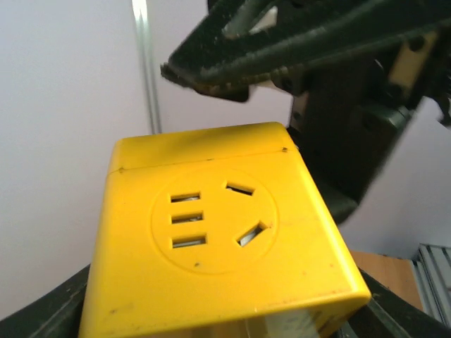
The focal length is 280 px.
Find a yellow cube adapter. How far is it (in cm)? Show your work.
Pixel: (220, 243)
Edge pixels: (99, 230), (337, 230)
Size in pixels = 337 - 99 = 238 px
Actual size ≈ 5.8 cm
Distance from the camera = focal length · actual size / size in pixels = 280 · 5.8 / 238 = 6.8 cm
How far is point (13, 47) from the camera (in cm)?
48.2
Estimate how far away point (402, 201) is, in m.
0.637
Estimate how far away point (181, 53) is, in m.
0.066
